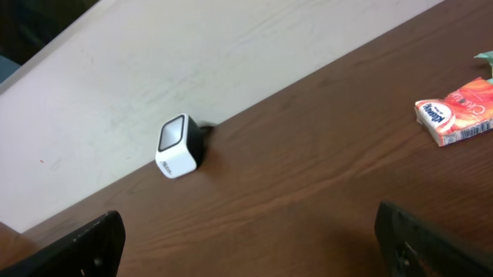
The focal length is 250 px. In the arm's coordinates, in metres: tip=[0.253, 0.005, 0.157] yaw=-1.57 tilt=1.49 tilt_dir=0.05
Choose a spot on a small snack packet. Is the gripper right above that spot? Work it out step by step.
Small snack packet: at (456, 118)
Where the gripper would land: below the image
Gap right in the image ≈ 0.167 m
Gap up in the image ≈ 0.164 m
Image right, in the arm's axes = (cos(yaw), sin(yaw)) = (cos(-1.57), sin(-1.57)) = (0.001, -1.000)
Image up, in the arm's axes = (-sin(yaw), cos(yaw)) = (1.000, 0.001)
Move = gap right × image right + gap up × image up = 0.167 × (0.001, -1.000) + 0.164 × (1.000, 0.001) = (0.164, -0.167) m
New position = tip + move = (0.253, 0.005) + (0.164, -0.167) = (0.417, -0.162) m
Distance to move = √(0.164² + (-0.167)²) = 0.234 m
Lined up (within 0.02 m)? 0.234 ≥ 0.02, so no
